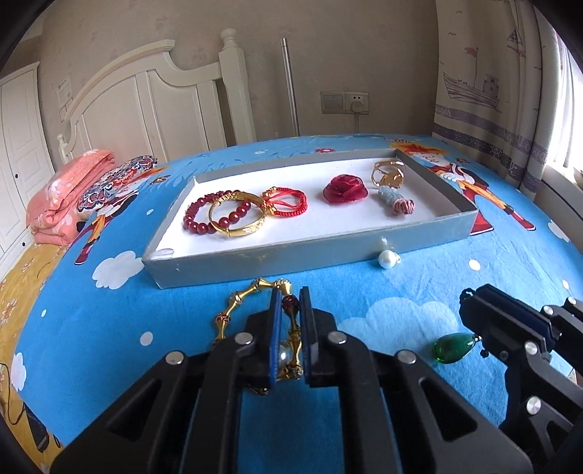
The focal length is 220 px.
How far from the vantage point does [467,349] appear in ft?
0.282

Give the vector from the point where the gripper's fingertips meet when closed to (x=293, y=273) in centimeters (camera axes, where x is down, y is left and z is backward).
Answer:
(-1.0, -0.2, -3.6)

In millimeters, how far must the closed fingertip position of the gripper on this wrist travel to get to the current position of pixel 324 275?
41

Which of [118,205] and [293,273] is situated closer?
[293,273]

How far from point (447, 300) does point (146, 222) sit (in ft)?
1.127

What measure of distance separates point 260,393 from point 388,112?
34.94 inches

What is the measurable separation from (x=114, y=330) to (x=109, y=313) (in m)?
0.024

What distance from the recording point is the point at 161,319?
142mm

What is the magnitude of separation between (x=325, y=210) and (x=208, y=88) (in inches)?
30.80

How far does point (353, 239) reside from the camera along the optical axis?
0.150 m

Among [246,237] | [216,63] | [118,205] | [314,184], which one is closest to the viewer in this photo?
[246,237]

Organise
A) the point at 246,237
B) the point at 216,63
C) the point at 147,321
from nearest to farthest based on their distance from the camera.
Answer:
the point at 147,321 < the point at 246,237 < the point at 216,63

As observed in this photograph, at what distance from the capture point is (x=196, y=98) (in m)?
0.697

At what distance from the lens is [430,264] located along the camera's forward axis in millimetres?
155

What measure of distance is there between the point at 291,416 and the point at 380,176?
0.914ft

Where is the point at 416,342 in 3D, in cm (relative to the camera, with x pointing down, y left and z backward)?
(6.1, -7.6, -11.0)

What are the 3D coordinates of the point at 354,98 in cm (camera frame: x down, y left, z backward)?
(-51.0, -23.0, -67.3)

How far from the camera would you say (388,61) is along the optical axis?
0.553 m

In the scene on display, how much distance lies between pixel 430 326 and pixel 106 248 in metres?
0.358

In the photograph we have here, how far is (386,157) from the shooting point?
286mm

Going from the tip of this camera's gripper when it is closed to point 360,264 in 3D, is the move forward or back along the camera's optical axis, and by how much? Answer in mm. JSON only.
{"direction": "forward", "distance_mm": 35}

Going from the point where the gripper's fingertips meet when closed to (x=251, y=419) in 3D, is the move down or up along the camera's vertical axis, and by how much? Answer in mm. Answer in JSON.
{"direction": "down", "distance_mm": 58}

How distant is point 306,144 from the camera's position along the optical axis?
0.427 metres

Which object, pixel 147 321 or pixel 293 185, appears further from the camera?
pixel 293 185

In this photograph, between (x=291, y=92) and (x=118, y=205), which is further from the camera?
(x=291, y=92)

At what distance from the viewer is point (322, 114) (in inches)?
28.83

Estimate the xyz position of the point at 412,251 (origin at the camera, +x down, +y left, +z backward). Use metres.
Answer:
(0.009, -0.102, -0.169)
